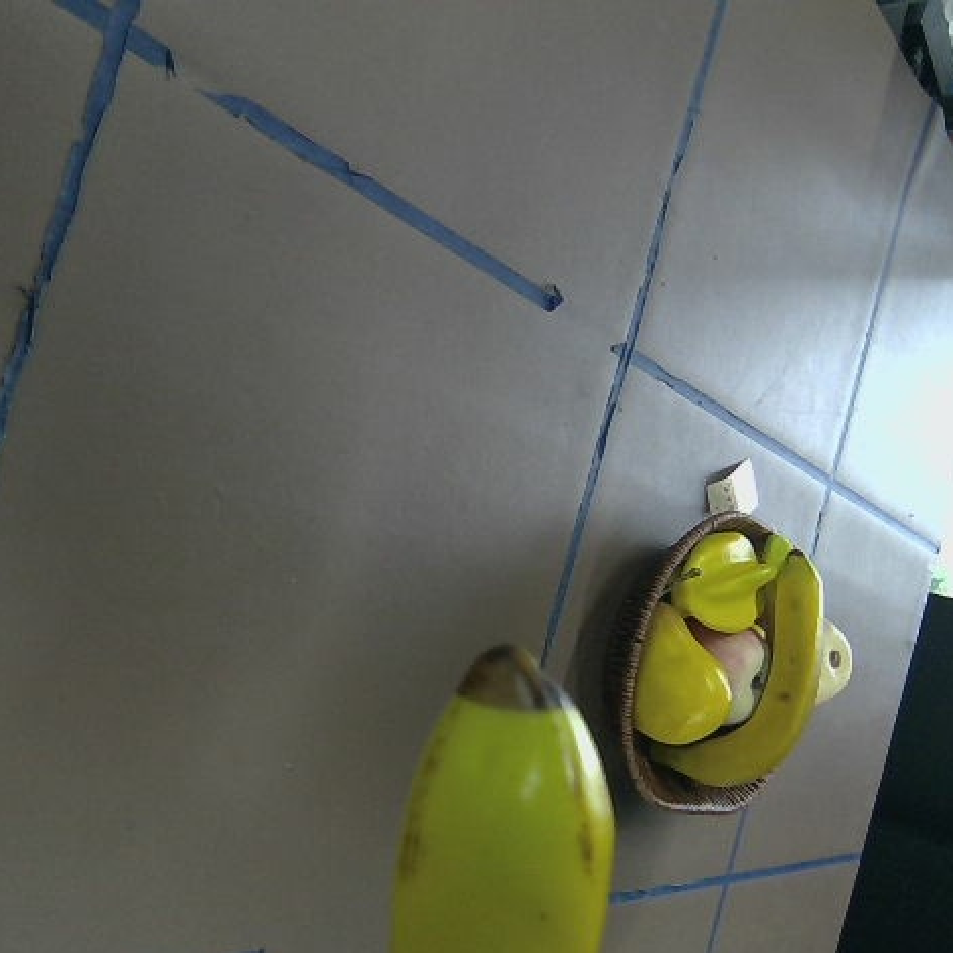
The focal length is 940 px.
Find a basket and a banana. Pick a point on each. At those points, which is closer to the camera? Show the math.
Basket: pixel (660, 785), depth ≈ 68.7 cm
Banana: pixel (507, 840), depth ≈ 13.5 cm
Compare the depths: 13.5 < 68.7
Closer to the camera: banana
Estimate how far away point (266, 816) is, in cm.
48.0
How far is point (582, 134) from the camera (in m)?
0.57
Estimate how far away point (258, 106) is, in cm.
41.1
